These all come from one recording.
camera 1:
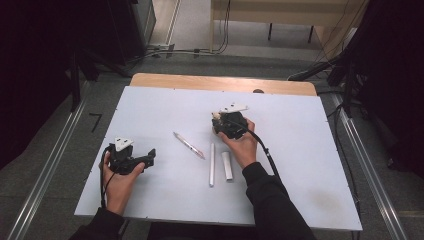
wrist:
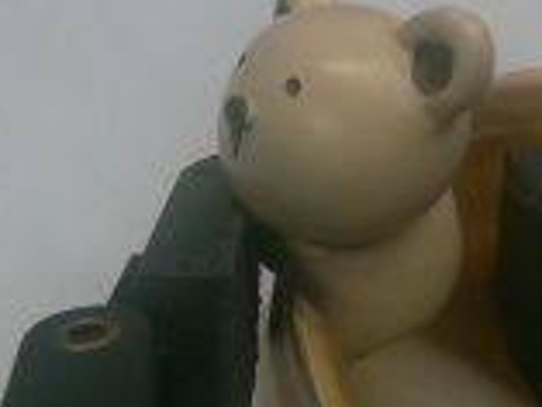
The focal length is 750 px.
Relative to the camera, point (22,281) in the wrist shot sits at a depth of 176 mm.
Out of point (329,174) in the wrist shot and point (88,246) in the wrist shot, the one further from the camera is point (88,246) in the wrist shot.
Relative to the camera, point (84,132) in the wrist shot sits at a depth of 201 mm.
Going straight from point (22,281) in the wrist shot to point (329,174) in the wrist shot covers 127 mm.
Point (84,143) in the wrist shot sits 199 mm from the camera.
